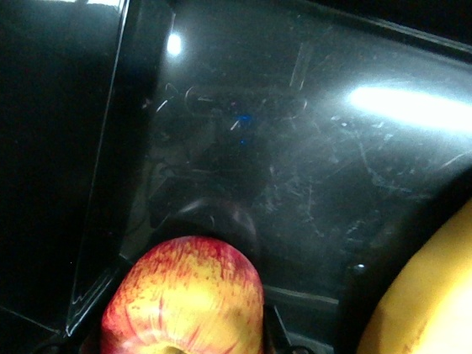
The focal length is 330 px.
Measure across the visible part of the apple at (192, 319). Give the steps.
Real size ≈ 6.5 cm
Opposite edges: (102, 319), (262, 319)
Size in pixels = 262 − 102 = 160 px
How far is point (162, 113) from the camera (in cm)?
16.0
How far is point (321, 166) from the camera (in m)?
0.157
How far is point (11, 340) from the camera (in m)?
0.151
